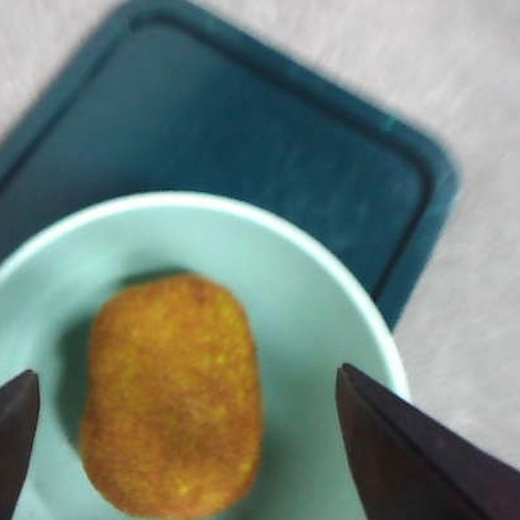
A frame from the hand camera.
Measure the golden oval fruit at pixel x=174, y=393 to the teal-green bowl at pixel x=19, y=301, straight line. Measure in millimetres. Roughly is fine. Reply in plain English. The vector from the golden oval fruit at pixel x=174, y=393 to the teal-green bowl at pixel x=19, y=301 has a length of 52 mm.
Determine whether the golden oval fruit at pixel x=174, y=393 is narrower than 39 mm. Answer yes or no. no
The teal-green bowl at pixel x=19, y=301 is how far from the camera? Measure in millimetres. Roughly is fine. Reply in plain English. The distance from the camera to the teal-green bowl at pixel x=19, y=301 is 170 mm.
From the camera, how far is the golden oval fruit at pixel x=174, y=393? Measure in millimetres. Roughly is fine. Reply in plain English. The range from the camera to the golden oval fruit at pixel x=174, y=393 is 161 mm.
